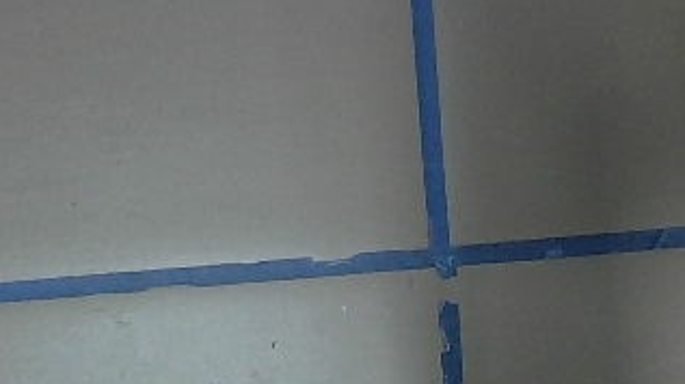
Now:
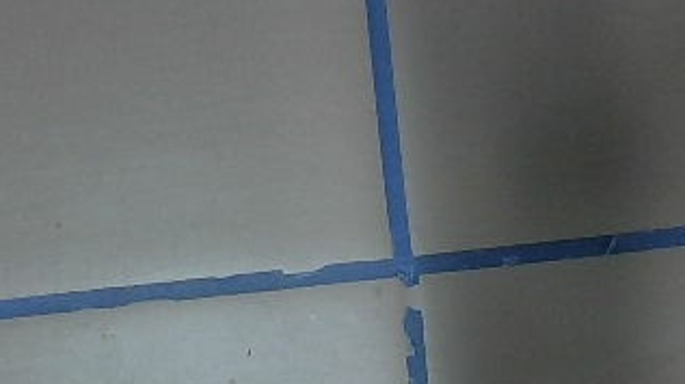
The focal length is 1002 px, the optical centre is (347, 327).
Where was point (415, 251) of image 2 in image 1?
[454, 241]
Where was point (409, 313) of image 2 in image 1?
[445, 307]
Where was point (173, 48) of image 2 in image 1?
[203, 16]
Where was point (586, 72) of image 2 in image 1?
[642, 55]
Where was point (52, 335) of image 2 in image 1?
[64, 321]
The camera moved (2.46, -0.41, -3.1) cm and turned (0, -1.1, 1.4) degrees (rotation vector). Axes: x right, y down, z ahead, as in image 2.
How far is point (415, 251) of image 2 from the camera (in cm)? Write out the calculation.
In image 1: (454, 241)
Lens distortion: small
With the camera's turn undone = (454, 241) rotated by (0, 1.1, -1.4) degrees = (471, 238)
Disparity in x = 471 − 415 = 56 px
Pixels from centre = 471 − 347 = 124 px
Depth = (focal length × move right − pixels from centre × move ahead) / disparity = (1002 × 2.46 − 124 × (-3.1)) / 56 = (2464.92 − (-384.4)) / 56 = 2849.32 / 56 = 50.9 cm
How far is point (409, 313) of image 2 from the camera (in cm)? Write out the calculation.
In image 1: (445, 307)
Lens distortion: small
With the camera's turn undone = (445, 307) rotated by (0, 1.1, -1.4) degrees = (464, 304)
Disparity in x = 464 − 409 = 55 px
Pixels from centre = 464 − 347 = 117 px
Depth = (focal length × move right − pixels from centre × move ahead) / disparity = (1002 × 2.46 − 117 × (-3.1)) / 55 = (2464.92 − (-362.7)) / 55 = 2827.62 / 55 = 51.4 cm
